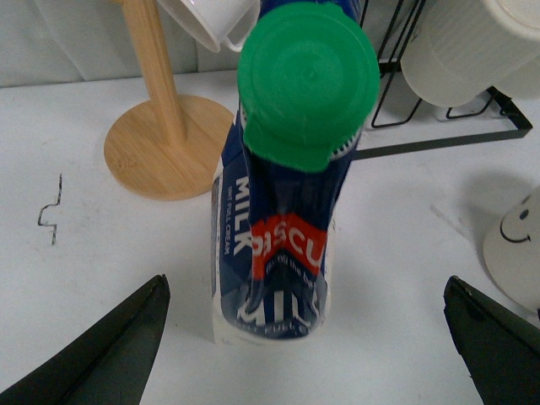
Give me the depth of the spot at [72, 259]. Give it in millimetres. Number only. 257
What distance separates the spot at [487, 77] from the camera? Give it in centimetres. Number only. 24.5
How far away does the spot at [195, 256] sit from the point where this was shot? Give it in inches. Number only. 10.4
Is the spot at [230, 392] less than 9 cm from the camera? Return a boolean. false
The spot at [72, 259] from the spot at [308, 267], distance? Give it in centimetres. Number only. 23.2
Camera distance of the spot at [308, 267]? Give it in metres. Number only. 0.094
